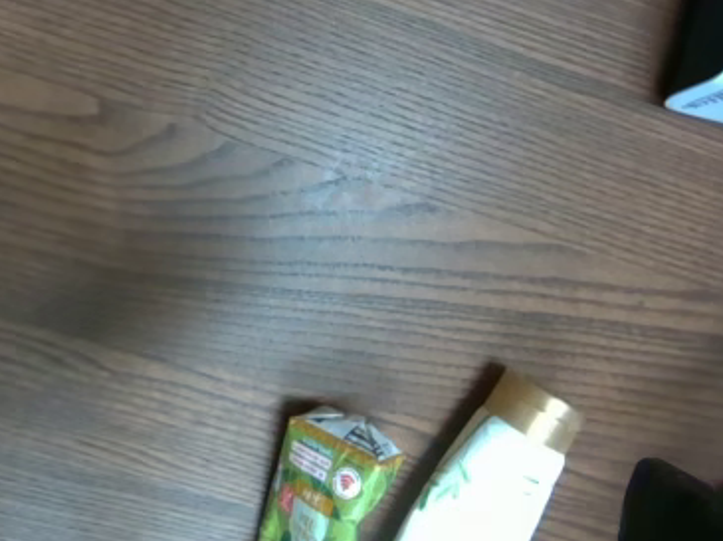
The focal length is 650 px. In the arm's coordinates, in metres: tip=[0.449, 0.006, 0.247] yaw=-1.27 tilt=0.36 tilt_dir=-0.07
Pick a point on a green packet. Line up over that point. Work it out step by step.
Green packet: pixel (337, 460)
Spot straight below the gripper: (205, 274)
Gap right in the picture ≈ 0.063 m
Gap up in the picture ≈ -0.085 m
Picture right, in the arm's axes = (cos(yaw), sin(yaw)) = (cos(-1.27), sin(-1.27)) = (0.296, -0.955)
Picture up, in the arm's axes = (-sin(yaw), cos(yaw)) = (0.955, 0.296)
Move = gap right * picture right + gap up * picture up = 0.063 * (0.296, -0.955) + (-0.085) * (0.955, 0.296) = (-0.063, -0.085) m
Goal = tip + move = (0.449, 0.006) + (-0.063, -0.085) = (0.386, -0.079) m
Distance to move = sqrt((-0.063)^2 + (-0.085)^2) = 0.106 m
Lined up before the move (within 0.02 m)? 0.106 >= 0.02, so no
